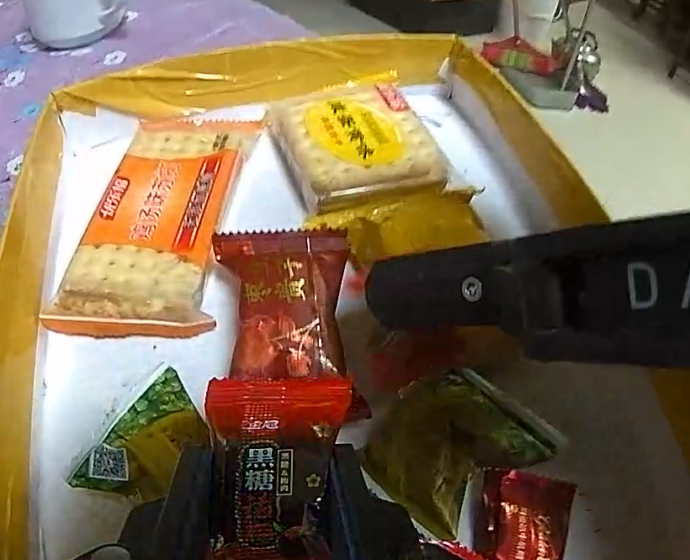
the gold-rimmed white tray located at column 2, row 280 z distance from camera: 16 cm
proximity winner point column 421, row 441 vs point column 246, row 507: point column 246, row 507
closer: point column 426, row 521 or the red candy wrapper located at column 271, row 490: the red candy wrapper located at column 271, row 490
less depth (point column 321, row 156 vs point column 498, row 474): point column 498, row 474
